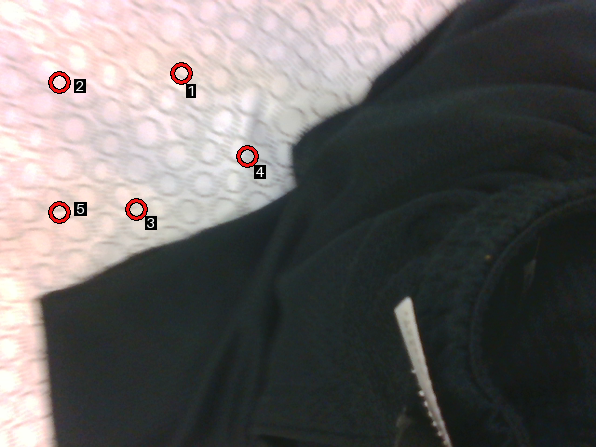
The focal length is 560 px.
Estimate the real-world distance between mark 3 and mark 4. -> 3.1 inches
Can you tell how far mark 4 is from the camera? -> 13.9 inches
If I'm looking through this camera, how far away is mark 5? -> 14.2 inches
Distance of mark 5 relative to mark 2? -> 3.2 inches
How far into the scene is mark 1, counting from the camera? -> 13.9 inches
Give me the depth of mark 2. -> 14.0 inches
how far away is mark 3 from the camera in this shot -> 14.1 inches
